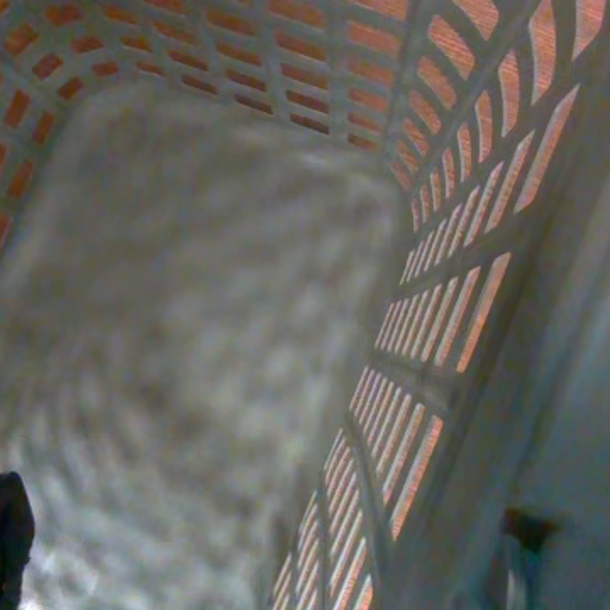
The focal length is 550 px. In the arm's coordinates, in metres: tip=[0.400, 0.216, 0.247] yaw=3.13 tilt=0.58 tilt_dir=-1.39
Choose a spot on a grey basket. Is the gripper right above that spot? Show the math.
Grey basket: pixel (519, 432)
Going straight down, the gripper lands at: (349, 416)
Gap right in the image: about 0.033 m
Gap up in the image: about 0.014 m (as if seen from straight overhead; perspective puts the point's pixel below the landing spot)
Image right, in the arm's axes = (cos(yaw), sin(yaw)) = (cos(3.13), sin(3.13)) = (-1.000, 0.012)
Image up, in the arm's axes = (-sin(yaw), cos(yaw)) = (-0.012, -1.000)
Move = gap right * image right + gap up * image up = 0.033 * (-1.000, 0.012) + 0.014 * (-0.012, -1.000) = (-0.033, -0.014) m
New position = tip + move = (0.400, 0.216) + (-0.033, -0.014) = (0.367, 0.202) m
Distance to move = sqrt((-0.033)^2 + (-0.014)^2) = 0.036 m
Lined up (within 0.02 m)? 0.036 >= 0.02, so no
